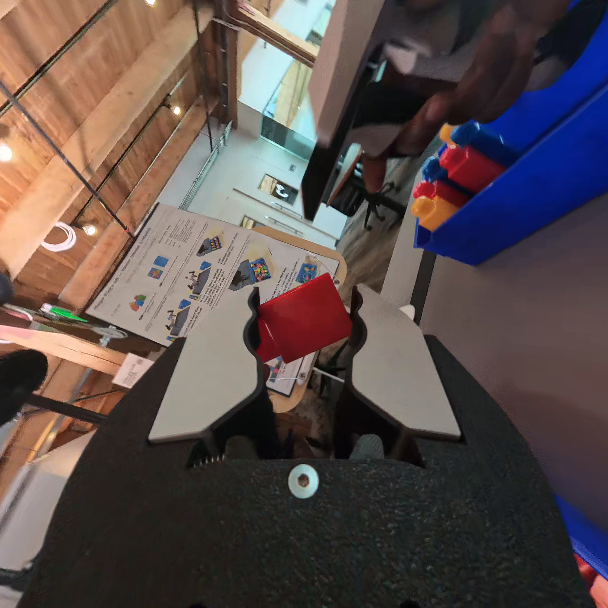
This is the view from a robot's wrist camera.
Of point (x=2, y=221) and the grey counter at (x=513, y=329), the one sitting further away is point (x=2, y=221).
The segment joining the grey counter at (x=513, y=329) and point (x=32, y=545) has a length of 582 centimeters.
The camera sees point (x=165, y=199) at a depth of 457 centimeters.
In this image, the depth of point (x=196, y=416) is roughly 7 centimeters.
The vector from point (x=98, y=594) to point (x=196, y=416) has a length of 3 centimeters.
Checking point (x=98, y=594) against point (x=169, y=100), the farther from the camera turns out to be point (x=169, y=100).
